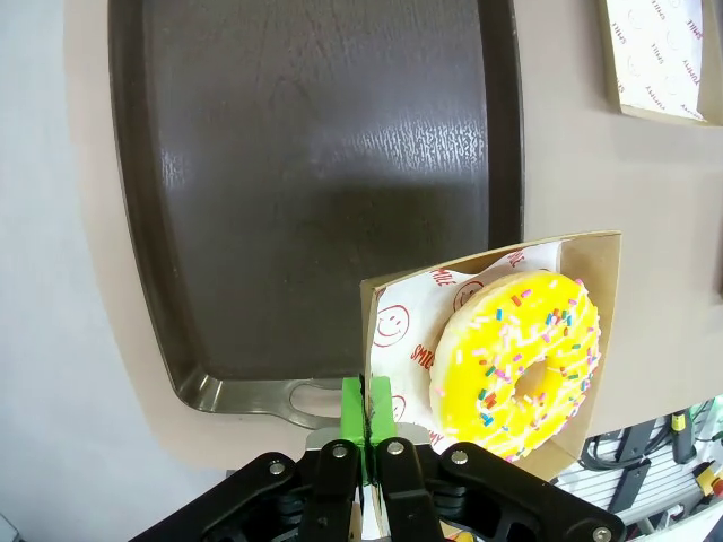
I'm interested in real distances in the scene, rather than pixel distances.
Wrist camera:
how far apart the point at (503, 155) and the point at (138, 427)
1.658 metres or so.
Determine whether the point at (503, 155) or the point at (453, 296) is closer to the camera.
It's the point at (453, 296).
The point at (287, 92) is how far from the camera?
Looks like 0.265 metres.
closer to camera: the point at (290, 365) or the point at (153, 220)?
The closer one is the point at (153, 220).
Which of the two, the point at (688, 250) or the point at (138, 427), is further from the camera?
The point at (138, 427) is the more distant one.
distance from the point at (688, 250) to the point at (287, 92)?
Around 0.387 metres.
